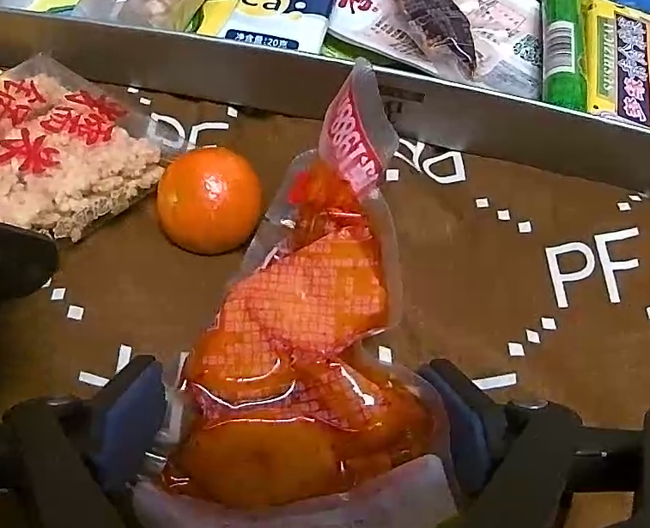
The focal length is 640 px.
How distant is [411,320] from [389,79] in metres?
0.081

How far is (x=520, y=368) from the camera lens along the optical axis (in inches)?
6.52

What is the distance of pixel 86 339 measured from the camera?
0.161m

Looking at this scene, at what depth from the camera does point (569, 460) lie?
0.263 feet

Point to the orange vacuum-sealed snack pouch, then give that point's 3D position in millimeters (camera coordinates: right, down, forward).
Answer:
(310, 317), at (-3, 11, 138)

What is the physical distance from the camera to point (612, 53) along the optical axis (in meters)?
0.245

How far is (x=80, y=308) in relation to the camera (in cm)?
16.7

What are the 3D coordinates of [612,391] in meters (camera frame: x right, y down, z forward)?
(0.078, 0.035, 0.160)

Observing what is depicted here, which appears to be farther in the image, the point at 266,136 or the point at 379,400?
the point at 266,136

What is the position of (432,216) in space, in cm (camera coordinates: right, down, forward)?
(3.5, -1.5, 20.7)

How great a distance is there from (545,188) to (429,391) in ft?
0.385

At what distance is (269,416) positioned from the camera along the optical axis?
130 mm

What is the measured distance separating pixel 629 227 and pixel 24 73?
218 mm

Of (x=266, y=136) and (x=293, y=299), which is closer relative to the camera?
(x=293, y=299)

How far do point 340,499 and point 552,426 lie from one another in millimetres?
49

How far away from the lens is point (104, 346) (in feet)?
0.529

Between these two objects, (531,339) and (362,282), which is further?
(531,339)

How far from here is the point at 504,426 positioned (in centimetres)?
9.9
